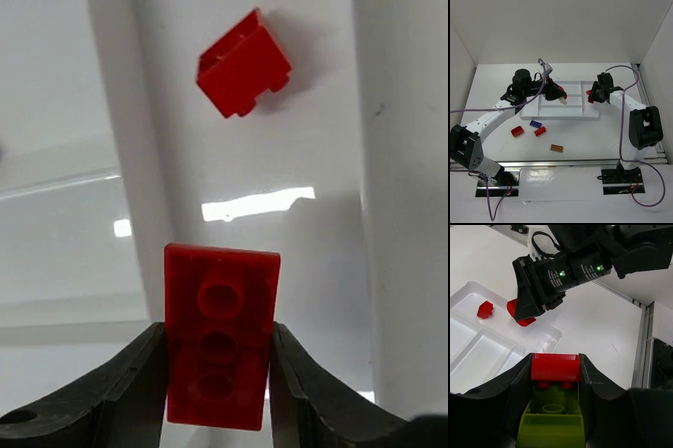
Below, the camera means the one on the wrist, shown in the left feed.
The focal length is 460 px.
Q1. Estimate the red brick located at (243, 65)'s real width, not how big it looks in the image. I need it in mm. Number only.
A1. 32

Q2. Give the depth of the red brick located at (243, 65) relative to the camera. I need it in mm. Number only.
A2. 167

